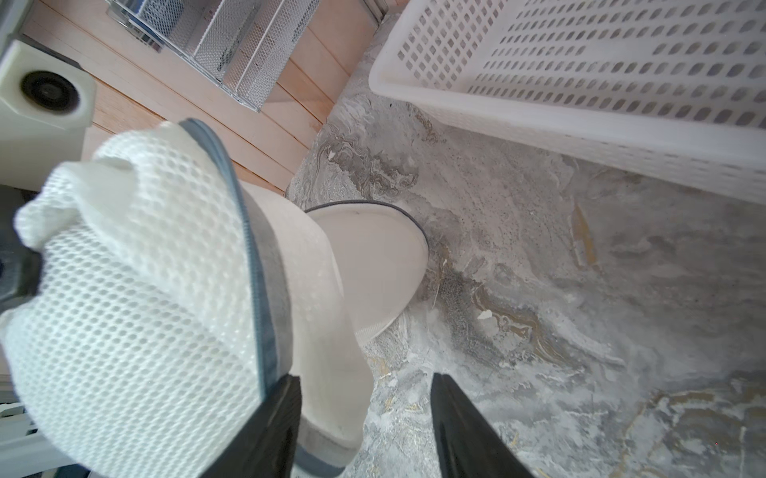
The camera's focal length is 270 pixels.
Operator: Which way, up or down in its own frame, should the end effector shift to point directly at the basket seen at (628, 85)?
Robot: up
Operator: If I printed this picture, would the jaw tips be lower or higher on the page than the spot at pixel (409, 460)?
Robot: higher
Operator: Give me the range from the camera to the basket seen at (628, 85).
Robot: 217 millimeters
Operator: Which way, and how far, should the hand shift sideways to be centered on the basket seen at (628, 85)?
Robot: 211 millimeters to the right
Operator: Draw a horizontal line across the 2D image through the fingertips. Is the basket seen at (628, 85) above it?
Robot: yes
